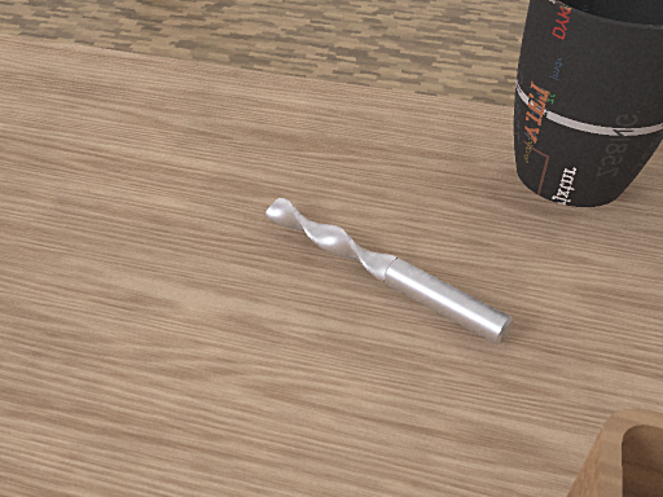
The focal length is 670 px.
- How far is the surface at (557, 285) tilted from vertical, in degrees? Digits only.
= 90
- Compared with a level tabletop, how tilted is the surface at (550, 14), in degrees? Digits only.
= 90
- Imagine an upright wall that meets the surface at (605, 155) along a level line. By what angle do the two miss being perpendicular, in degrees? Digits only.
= 81
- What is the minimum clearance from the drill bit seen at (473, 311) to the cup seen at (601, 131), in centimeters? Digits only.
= 8.1
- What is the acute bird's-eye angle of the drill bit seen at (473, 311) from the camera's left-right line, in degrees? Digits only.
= 38
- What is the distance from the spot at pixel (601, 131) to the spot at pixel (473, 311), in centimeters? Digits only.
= 9.5
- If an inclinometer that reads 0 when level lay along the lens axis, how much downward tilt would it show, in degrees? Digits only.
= 41
